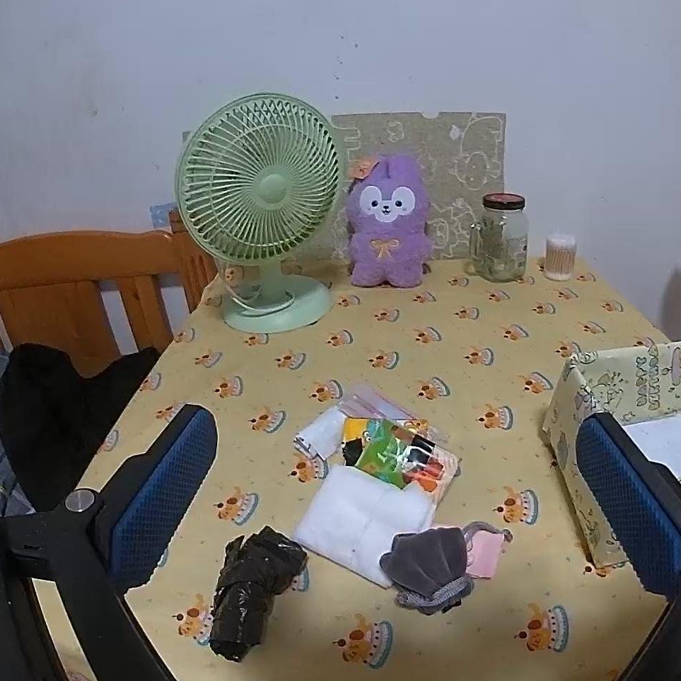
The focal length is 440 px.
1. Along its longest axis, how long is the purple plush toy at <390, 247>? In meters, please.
Maybe 0.23 meters.
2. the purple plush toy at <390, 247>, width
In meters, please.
0.12 meters or so.
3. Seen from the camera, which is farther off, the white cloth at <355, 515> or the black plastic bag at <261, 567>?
The white cloth, by depth.
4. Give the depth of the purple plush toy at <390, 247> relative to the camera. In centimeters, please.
It's about 71 centimeters away.
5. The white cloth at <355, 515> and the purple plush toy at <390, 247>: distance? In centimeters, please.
My estimate is 48 centimeters.
